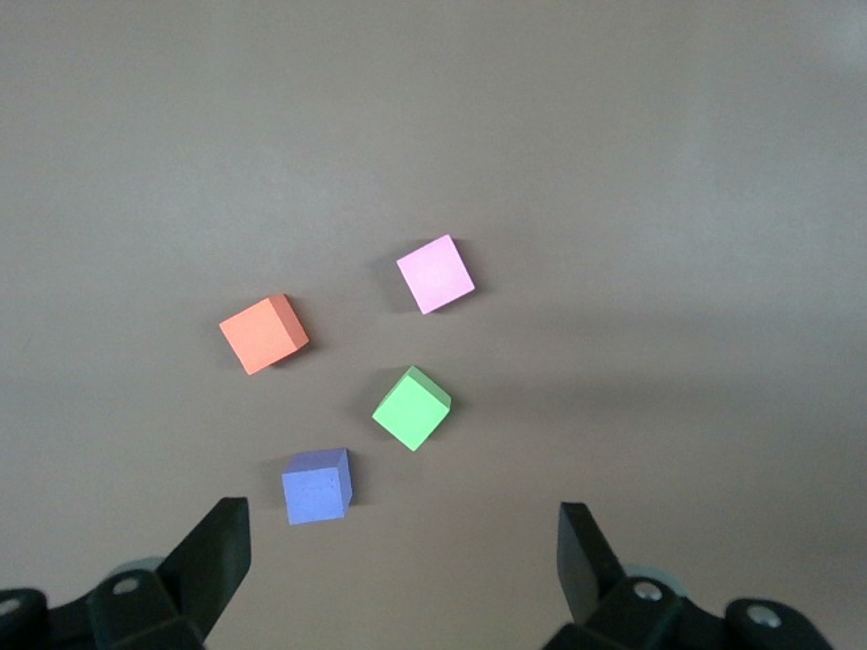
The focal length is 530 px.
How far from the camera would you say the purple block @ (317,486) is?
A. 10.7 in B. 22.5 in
B
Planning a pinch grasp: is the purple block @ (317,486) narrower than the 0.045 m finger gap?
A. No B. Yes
A
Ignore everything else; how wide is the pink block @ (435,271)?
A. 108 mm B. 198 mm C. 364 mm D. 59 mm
D
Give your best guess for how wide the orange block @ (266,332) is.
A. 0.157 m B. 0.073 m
B
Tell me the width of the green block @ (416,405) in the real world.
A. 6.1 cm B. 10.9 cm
A
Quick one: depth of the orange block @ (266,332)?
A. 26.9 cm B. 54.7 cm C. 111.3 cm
B
